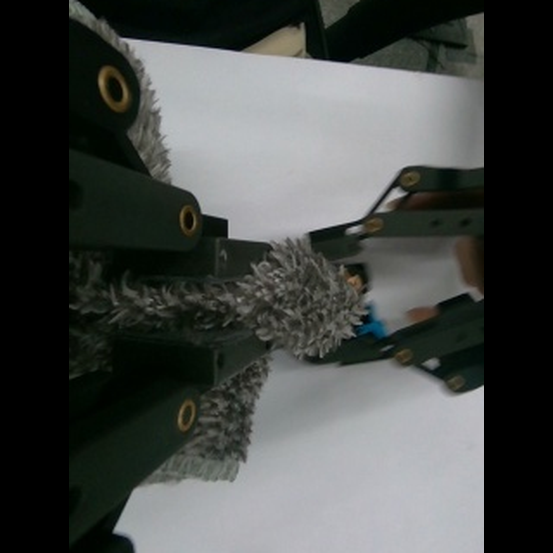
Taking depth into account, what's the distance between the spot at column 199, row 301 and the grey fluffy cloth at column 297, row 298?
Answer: ~2.5 cm
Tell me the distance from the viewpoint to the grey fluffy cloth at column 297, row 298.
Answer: ~9.5 cm
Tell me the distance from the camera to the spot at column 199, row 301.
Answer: ~8.5 cm
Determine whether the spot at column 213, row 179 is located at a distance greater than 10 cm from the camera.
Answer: Yes
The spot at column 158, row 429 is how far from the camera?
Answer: ~6.3 cm
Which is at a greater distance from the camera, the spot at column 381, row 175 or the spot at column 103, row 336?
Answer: The spot at column 381, row 175
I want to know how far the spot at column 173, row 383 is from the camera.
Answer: ~7.2 cm
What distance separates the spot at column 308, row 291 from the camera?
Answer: ~9.8 cm
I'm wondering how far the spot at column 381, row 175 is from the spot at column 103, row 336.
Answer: ~19.8 cm
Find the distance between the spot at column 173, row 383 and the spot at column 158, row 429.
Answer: ~1.0 cm
